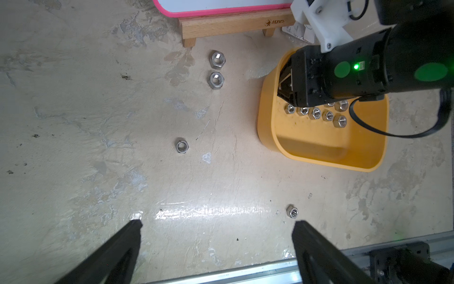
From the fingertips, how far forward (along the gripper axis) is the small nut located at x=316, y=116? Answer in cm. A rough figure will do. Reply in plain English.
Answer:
The forward distance from the fingertips along the gripper's axis to the small nut located at x=316, y=116 is 24cm.
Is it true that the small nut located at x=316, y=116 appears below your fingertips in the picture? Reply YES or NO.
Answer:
NO.
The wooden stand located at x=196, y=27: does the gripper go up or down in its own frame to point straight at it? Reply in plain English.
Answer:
In gripper coordinates, pointing straight at the wooden stand located at x=196, y=27 requires the gripper to move up.
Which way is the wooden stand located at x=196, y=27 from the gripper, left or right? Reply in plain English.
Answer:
To line up with the wooden stand located at x=196, y=27, the gripper must shift left.
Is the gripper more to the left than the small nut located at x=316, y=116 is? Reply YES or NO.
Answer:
YES
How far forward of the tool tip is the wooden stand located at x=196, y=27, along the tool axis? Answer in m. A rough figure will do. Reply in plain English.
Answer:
The fingertips would draw level with the wooden stand located at x=196, y=27 after a forward move of 0.19m.
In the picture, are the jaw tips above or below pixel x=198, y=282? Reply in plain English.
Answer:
The jaw tips appear above pixel x=198, y=282 in the picture.
